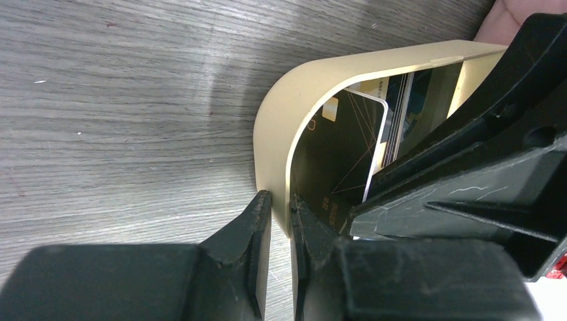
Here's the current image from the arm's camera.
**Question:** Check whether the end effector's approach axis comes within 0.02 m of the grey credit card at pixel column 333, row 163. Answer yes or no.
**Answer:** No.

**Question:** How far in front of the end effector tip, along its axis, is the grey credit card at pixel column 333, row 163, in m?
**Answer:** 0.013 m.

